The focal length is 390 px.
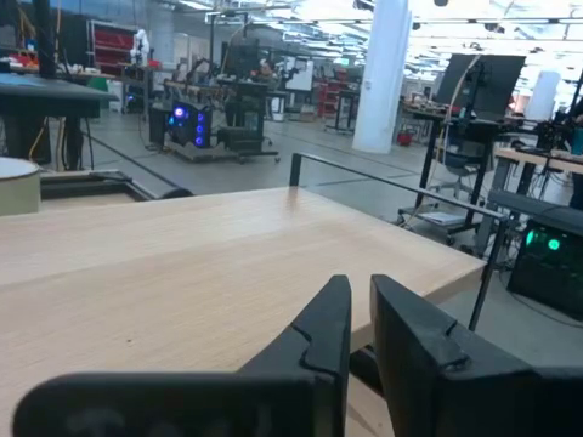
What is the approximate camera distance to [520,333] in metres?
1.905

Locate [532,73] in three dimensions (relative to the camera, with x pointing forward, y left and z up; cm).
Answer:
(415.1, -266.6, 160.5)

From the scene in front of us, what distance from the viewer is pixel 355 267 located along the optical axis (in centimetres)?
22.5

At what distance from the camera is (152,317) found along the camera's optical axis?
0.528 feet

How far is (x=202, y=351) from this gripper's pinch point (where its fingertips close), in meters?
0.069

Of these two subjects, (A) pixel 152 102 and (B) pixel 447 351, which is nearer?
(B) pixel 447 351

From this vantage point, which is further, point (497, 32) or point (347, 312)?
point (497, 32)

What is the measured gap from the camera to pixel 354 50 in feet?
15.604

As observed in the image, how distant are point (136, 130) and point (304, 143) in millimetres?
2147

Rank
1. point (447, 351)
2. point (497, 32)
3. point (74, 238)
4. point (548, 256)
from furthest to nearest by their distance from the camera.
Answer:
1. point (497, 32)
2. point (548, 256)
3. point (74, 238)
4. point (447, 351)

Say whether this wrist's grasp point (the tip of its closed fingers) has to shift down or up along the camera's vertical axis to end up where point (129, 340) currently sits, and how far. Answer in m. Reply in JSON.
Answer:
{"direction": "down", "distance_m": 0.025}

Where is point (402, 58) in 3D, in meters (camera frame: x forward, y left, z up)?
(4.437, -1.280, 1.831)

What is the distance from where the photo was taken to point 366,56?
4.519 m

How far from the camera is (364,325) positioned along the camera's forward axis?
0.170m

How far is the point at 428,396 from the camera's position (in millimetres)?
65

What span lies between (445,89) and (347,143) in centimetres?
211.7

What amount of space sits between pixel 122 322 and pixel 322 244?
0.430 feet

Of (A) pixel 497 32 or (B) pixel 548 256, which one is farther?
(A) pixel 497 32

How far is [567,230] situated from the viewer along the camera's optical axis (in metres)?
2.099

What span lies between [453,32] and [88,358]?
5006 millimetres

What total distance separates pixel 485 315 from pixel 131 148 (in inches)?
148.28

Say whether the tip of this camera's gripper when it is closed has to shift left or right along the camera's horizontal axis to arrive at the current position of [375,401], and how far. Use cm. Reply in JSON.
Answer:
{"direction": "right", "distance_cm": 5.3}

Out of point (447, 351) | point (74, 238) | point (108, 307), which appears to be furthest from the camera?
point (74, 238)

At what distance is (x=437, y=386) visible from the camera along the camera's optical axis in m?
0.061

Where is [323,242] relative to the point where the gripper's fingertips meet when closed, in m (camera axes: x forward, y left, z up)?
(0.150, -0.003, 0.003)

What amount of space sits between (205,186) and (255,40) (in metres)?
1.952

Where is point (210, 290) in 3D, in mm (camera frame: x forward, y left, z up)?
(185, 37, -33)
